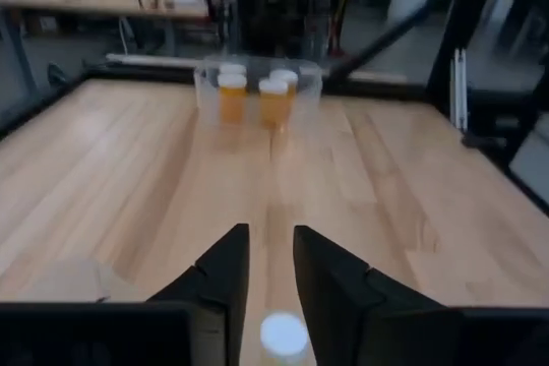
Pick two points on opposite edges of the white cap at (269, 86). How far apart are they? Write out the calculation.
True span ≈ 4.5 cm
Edge pixels: (258, 85), (288, 88)
Span in pixels = sqrt((288 - 258)^2 + (88 - 85)^2) = 30 px
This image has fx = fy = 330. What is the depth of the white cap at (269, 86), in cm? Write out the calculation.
Distance from the camera = focal length * true span / span in pixels = 330 * 4.5 / 30 = 49.5 cm
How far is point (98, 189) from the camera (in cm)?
37.8
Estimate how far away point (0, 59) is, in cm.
344.1
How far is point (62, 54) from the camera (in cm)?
359.5
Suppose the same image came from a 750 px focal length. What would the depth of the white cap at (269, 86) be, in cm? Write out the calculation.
Distance from the camera = focal length * true span / span in pixels = 750 * 4.5 / 30 = 112.5 cm
